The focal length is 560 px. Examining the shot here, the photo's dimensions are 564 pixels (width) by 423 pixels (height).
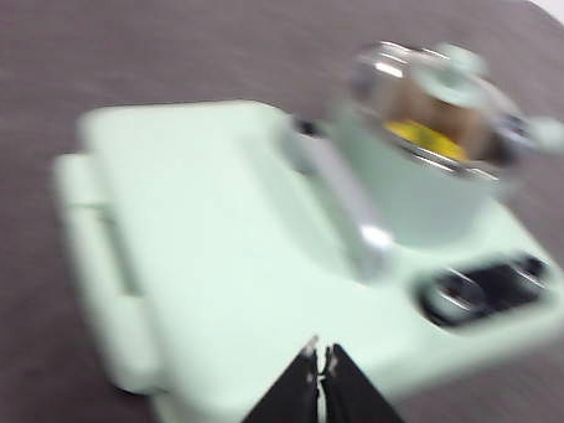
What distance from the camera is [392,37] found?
831 millimetres

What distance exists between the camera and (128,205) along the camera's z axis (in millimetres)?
377

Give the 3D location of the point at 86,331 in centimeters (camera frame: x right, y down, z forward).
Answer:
(-13.6, 8.4, 40.3)

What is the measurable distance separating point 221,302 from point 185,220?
6.8 centimetres

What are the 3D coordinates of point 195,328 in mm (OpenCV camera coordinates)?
(-49, 66, 321)

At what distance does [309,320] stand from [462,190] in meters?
0.16

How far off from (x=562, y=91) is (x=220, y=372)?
75.8 centimetres

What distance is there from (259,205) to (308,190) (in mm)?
41

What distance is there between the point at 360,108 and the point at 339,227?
94 mm

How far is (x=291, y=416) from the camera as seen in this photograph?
0.292 ft

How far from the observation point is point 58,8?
0.67m

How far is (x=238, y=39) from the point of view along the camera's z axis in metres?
0.72

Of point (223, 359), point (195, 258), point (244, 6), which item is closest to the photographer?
point (223, 359)

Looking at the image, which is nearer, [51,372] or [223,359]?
[223,359]

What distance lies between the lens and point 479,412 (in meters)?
0.42

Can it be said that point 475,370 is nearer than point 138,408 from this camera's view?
No

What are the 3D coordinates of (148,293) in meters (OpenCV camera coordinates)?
(-0.078, 0.048, 0.336)

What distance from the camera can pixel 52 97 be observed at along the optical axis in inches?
22.21

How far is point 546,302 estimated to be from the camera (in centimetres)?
43.6

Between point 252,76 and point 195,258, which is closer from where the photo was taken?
point 195,258

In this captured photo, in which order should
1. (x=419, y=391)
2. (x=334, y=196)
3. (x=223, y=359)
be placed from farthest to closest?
(x=419, y=391) > (x=334, y=196) > (x=223, y=359)

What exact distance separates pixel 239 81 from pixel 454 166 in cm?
34.0

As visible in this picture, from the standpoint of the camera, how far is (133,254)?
354 mm
